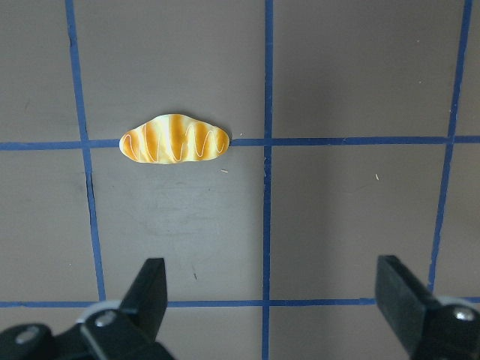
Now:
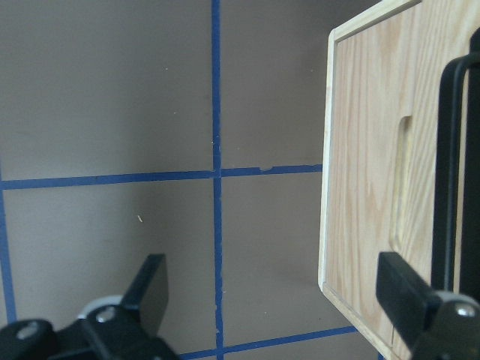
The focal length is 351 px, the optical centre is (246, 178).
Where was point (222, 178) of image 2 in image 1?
[454, 144]
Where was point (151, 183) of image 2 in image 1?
[390, 146]
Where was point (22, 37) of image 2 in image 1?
[300, 17]
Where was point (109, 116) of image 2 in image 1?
[363, 86]
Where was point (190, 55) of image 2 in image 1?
[441, 27]
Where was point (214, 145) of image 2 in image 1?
[451, 113]
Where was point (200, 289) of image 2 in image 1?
[419, 244]
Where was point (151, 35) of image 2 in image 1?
[408, 10]
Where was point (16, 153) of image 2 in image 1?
[284, 117]
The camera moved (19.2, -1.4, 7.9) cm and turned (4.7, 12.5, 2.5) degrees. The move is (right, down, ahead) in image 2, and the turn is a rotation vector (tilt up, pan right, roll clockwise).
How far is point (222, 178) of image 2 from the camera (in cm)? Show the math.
Same point in image 1: (454, 144)
Lens distortion: small
With the camera's turn undone = (454, 144) rotated by (-4.7, -12.5, -2.5) degrees = (359, 168)
Shift in x = 359 - 222 = 137 px
Pixels from centre = 359 - 246 = 113 px
Depth = (focal length * move right - pixels from centre * move ahead) / shift = (351 * 19.2 - 113 * 7.9) / 137 = (6739.2 - 892.7) / 137 = 5846.5 / 137 = 42.7 cm
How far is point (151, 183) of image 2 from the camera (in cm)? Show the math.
Same point in image 1: (390, 146)
Lens distortion: small
With the camera's turn undone = (390, 146) rotated by (-4.7, -12.5, -2.5) degrees = (305, 172)
Shift in x = 305 - 151 = 154 px
Pixels from centre = 305 - 246 = 59 px
Depth = (focal length * move right - pixels from centre * move ahead) / shift = (351 * 19.2 - 59 * 7.9) / 154 = (6739.2 - 466.1) / 154 = 6273.1 / 154 = 40.7 cm
